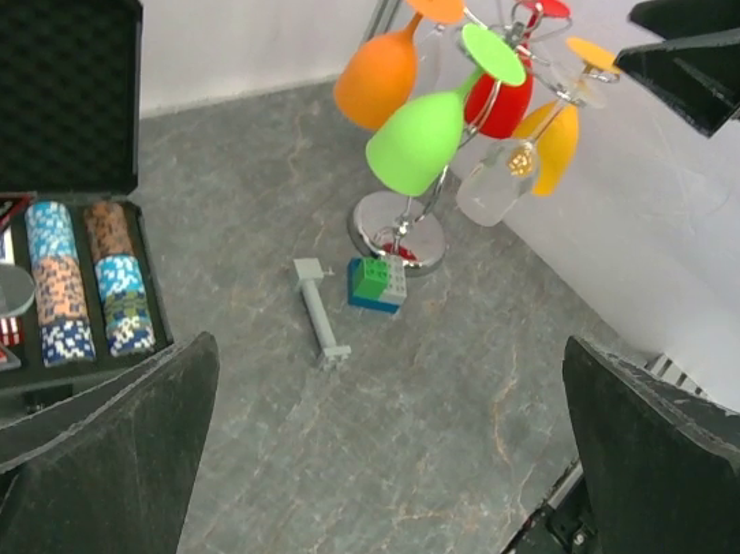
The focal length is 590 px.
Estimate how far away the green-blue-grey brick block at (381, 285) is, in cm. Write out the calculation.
Real size ~ 7.1 cm
Edge pixels: (348, 285), (406, 285)
Size in pixels = 406 - 348 = 58 px
Distance = focal length * real size / size in pixels = 590 * 7.1 / 58 = 72.2 cm
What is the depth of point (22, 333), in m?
0.50
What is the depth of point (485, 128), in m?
0.77
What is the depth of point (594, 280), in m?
0.94
